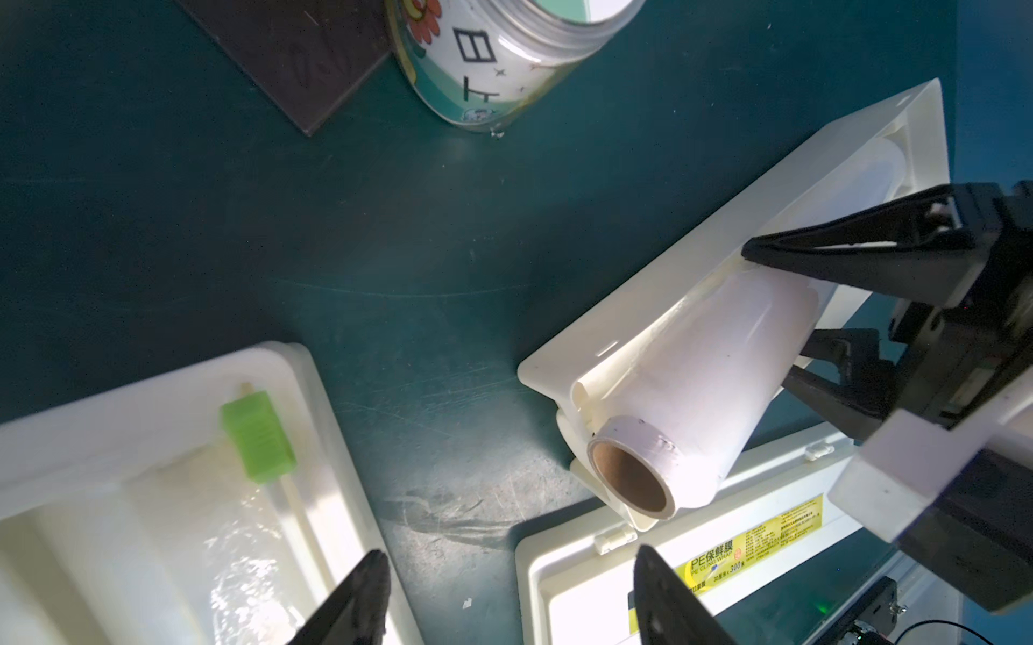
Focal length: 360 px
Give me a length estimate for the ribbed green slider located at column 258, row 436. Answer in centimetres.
It comes to about 2 cm.
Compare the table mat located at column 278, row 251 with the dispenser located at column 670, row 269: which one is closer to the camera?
The nearer one is the table mat.
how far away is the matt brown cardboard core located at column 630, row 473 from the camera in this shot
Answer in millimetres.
151 mm, roughly.
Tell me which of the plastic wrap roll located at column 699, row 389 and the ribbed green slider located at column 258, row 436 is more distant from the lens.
The plastic wrap roll is further away.
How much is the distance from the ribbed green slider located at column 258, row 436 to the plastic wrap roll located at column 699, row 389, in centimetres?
That's roughly 15 cm.
